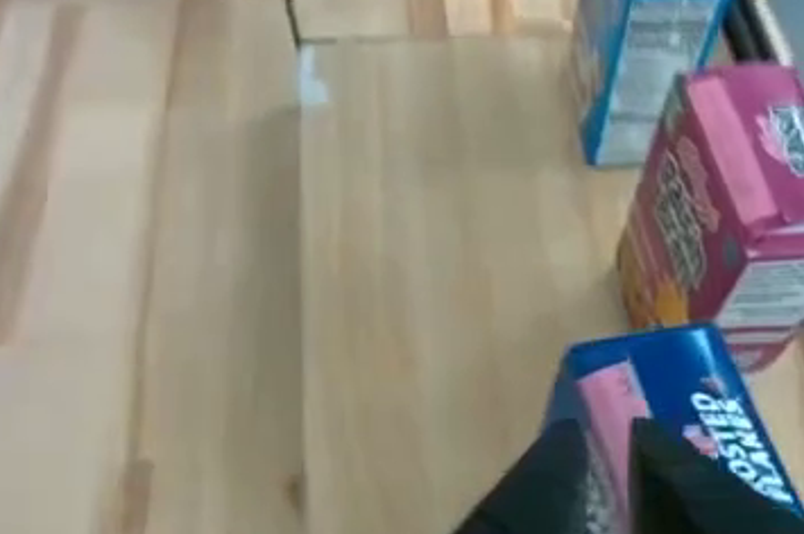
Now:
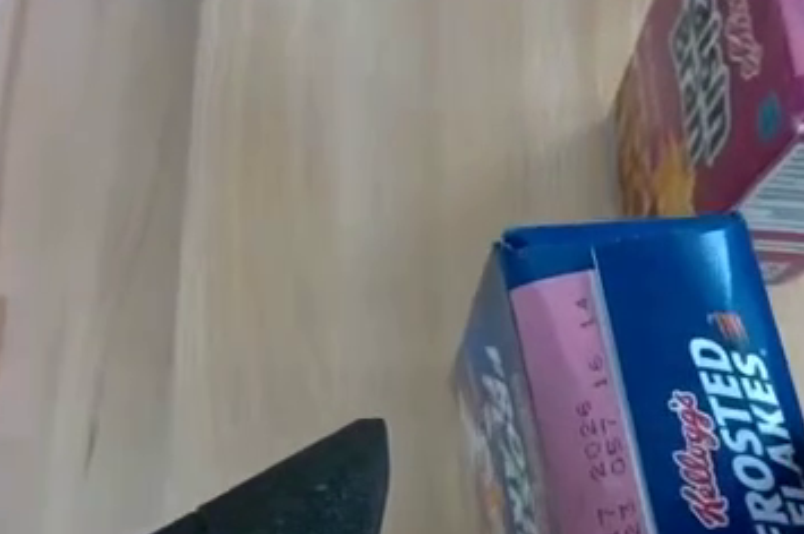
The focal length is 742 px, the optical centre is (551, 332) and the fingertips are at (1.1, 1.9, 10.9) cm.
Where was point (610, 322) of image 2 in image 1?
[642, 391]
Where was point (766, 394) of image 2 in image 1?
[743, 423]
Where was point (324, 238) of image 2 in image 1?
[413, 381]
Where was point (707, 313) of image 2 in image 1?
[700, 377]
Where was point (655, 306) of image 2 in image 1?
[667, 378]
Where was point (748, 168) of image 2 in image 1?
[722, 286]
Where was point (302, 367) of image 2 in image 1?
[409, 482]
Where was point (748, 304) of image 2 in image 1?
[724, 369]
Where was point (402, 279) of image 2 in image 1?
[475, 405]
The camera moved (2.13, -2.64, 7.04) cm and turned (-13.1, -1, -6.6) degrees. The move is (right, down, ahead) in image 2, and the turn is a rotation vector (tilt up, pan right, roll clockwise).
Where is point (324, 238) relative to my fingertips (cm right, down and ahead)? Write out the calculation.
Same point in image 1: (413, 381)
Lens distortion: small
Without the rotation = (413, 381) rotated by (13.1, 1, 6.6) degrees = (430, 195)
Parallax in x = 430 - 324 = 106 px
Pixels from centre = 430 - 551 = -121 px
Depth = (focal length * move right - pixels from centre * move ahead) / parallax = (742 * 2.13 - (-121) * 7.04) / 106 = (1580.46 - (-851.84)) / 106 = 2432.3 / 106 = 22.9 cm
Right of the camera = (x - centre x) * depth / focal length = (324 - 551) * 22.9 / 742 = -7.0 cm
Down from the camera = (y - centre y) * depth / focal length = (238 - 332) * 22.9 / 742 = -2.9 cm
Offset = (right, down, depth) - fingertips = (-7.0, -2.9, 22.9) - (1.1, 1.9, 10.9) = (-8.1, -4.8, 12.0) cm
Between the fingers? no
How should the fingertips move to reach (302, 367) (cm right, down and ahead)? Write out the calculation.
Same point in image 1: (409, 482)
Lens distortion: small
Without the rotation = (409, 482) rotated by (13.1, 1, 6.6) degrees = (418, 294)
Parallax in x = 418 - 302 = 116 px
Pixels from centre = 418 - 551 = -133 px
Depth = (focal length * move right - pixels from centre * move ahead) / parallax = (742 * 2.13 - (-133) * 7.04) / 116 = (1580.46 - (-936.32)) / 116 = 2516.78 / 116 = 21.7 cm
Right of the camera = (x - centre x) * depth / focal length = (302 - 551) * 21.7 / 742 = -7.3 cm
Down from the camera = (y - centre y) * depth / focal length = (367 - 332) * 21.7 / 742 = 1.0 cm
Offset = (right, down, depth) - fingertips = (-7.3, 1.0, 21.7) - (1.1, 1.9, 10.9) = (-8.4, -0.9, 10.8) cm
Between the fingers? no
